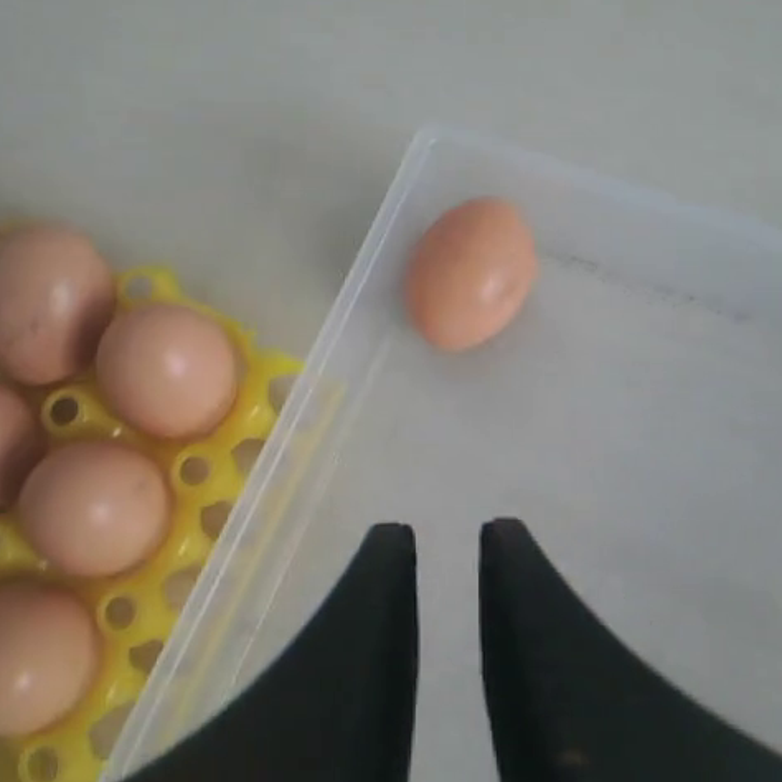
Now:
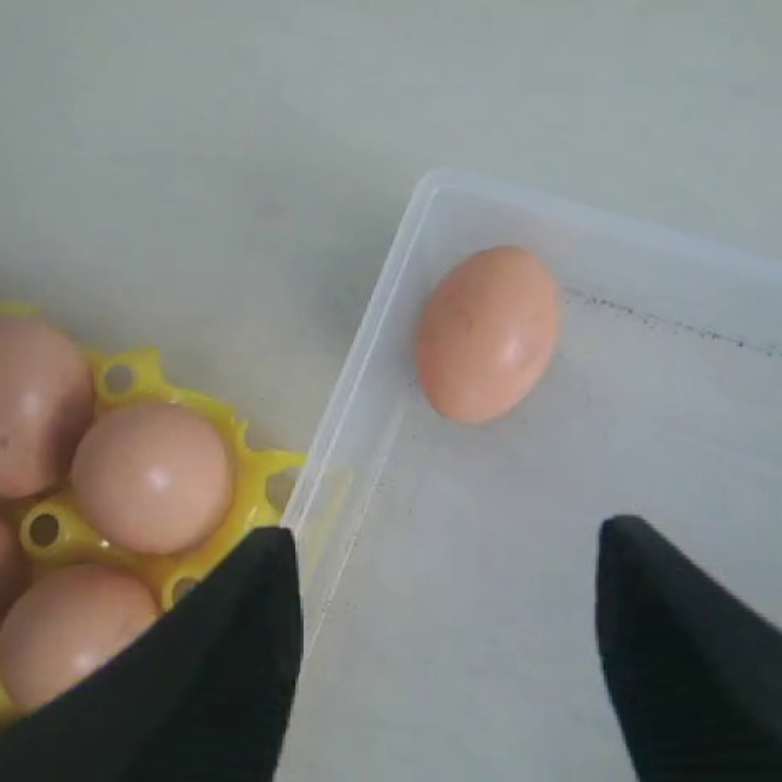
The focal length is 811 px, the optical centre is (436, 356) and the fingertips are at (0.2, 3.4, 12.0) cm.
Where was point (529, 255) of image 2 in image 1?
[510, 207]
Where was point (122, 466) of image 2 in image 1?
[144, 351]
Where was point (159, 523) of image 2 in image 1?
[172, 409]
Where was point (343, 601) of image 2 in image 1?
[327, 503]
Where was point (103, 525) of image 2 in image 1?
[119, 409]
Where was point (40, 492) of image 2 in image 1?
[61, 380]
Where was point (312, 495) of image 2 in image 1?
[302, 408]
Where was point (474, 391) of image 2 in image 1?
[455, 322]
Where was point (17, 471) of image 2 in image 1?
[42, 357]
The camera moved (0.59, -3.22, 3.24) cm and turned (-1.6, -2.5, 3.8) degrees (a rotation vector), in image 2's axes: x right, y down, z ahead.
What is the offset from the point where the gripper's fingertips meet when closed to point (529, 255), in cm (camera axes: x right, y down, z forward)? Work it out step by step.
Match in image 1: (510, 207)
Lens distortion: small
Without the rotation = (510, 207) rotated by (1.6, 2.5, -3.8) degrees = (535, 177)
Parallax in y = 177 - 255 = -78 px
Pixels from centre = 177 - 356 = -179 px
Depth = (focal length * move down - pixels from centre * move ahead) / parallax = (811 * (-3.22) - (-179) * 3.24) / (-78) = (-2611.42 - (-579.96)) / (-78) = -2031.46 / (-78) = 26.0 cm
Right of the camera = (x - centre x) * depth / focal length = (529 - 436) * 26.0 / 811 = 3.0 cm
Down from the camera = (y - centre y) * depth / focal length = (255 - 356) * 26.0 / 811 = -3.2 cm
Offset = (right, down, depth) - fingertips = (3.0, -3.2, 26.0) - (0.2, 3.4, 12.0) = (2.8, -6.6, 14.0) cm
If I closed now, would that point be between the fingertips? no
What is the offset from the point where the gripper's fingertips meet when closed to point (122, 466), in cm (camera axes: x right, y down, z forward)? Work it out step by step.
Match in image 1: (144, 351)
Lens distortion: small
Without the rotation = (144, 351) rotated by (1.6, 2.5, -3.8) degrees = (183, 347)
Parallax in y = 347 - 466 = -119 px
Pixels from centre = 347 - 356 = -9 px
Depth = (focal length * move down - pixels from centre * move ahead) / parallax = (811 * (-3.22) - (-9) * 3.24) / (-119) = (-2611.42 - (-29.16)) / (-119) = -2582.26 / (-119) = 21.7 cm
Right of the camera = (x - centre x) * depth / focal length = (122 - 436) * 21.7 / 811 = -8.4 cm
Down from the camera = (y - centre y) * depth / focal length = (466 - 356) * 21.7 / 811 = 2.9 cm
Offset = (right, down, depth) - fingertips = (-8.4, 2.9, 21.7) - (0.2, 3.4, 12.0) = (-8.6, -0.5, 9.7) cm
If I closed now, would that point be between the fingertips? no
